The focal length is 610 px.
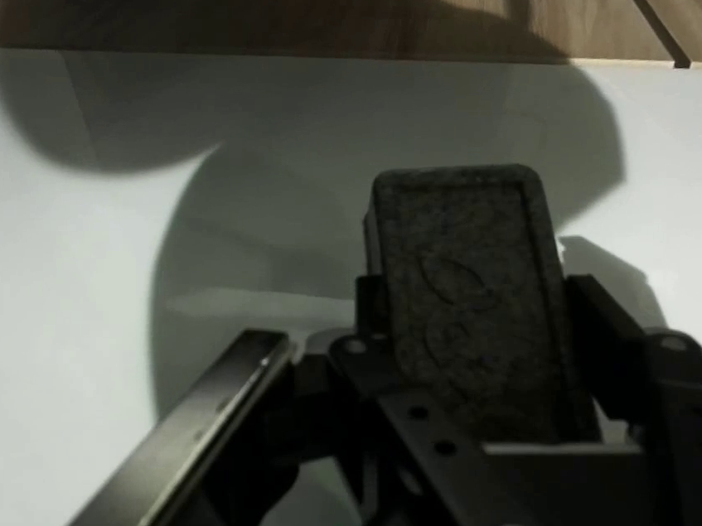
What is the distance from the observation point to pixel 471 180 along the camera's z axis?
0.174 metres

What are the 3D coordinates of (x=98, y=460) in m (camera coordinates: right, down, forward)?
(-0.082, 0.065, 0.203)

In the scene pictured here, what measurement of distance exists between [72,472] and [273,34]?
0.346m

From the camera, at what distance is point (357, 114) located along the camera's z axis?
1.186 feet

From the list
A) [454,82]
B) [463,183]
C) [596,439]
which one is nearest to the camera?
[596,439]

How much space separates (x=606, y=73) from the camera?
15.71 inches

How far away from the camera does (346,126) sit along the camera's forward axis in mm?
352

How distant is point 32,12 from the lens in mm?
501

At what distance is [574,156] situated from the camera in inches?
13.10

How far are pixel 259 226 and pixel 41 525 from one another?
147mm

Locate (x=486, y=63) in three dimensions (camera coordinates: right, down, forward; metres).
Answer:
(0.092, -0.136, 0.409)

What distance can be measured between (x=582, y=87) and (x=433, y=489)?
36.9 cm

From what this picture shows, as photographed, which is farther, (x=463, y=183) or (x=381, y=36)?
(x=381, y=36)

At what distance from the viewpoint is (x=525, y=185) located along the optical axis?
0.566ft

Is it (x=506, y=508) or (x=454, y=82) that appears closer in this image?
(x=506, y=508)

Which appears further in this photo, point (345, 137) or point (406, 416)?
point (345, 137)

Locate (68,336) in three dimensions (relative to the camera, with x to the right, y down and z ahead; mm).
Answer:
(-109, 29, 241)

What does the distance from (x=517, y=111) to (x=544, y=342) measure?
248 mm

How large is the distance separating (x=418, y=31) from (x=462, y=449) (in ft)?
1.367

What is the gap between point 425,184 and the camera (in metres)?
0.173

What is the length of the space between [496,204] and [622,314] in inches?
1.89

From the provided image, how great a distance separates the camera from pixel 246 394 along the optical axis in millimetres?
107

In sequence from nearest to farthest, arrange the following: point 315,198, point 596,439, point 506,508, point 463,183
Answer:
1. point 506,508
2. point 596,439
3. point 463,183
4. point 315,198
